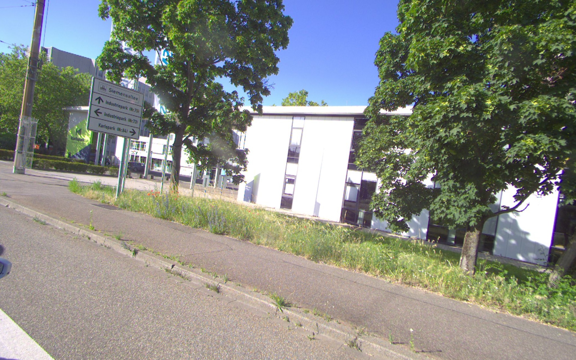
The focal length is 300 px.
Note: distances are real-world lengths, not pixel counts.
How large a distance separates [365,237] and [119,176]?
29033 millimetres

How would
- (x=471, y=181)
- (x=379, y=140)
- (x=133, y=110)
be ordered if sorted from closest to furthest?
(x=471, y=181)
(x=379, y=140)
(x=133, y=110)

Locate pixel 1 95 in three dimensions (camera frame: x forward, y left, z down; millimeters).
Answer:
(43024, 41797, -12951)

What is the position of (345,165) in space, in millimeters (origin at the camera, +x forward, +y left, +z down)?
(22176, -4209, -1610)

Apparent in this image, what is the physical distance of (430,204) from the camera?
8923mm

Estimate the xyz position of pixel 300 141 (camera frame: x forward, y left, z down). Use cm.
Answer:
(2425, -91, -367)

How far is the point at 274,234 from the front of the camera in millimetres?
7809

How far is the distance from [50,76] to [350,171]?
5162 cm

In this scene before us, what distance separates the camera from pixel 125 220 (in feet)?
26.0

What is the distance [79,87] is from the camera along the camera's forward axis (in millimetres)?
45471

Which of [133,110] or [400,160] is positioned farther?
[133,110]

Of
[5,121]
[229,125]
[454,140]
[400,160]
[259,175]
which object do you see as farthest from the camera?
[5,121]

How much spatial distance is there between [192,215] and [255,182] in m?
17.7

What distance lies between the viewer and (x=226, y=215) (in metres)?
8.57

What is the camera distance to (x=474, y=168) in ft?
19.5

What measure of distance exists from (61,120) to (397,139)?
6021 cm

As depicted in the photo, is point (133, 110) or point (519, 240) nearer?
point (133, 110)

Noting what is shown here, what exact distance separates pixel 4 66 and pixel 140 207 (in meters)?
56.2

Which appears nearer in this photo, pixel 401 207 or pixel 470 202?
pixel 470 202

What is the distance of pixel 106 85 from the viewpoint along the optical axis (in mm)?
10592

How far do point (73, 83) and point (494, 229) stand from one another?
6082cm

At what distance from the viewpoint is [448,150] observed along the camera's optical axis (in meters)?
5.99

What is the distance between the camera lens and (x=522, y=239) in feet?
54.2
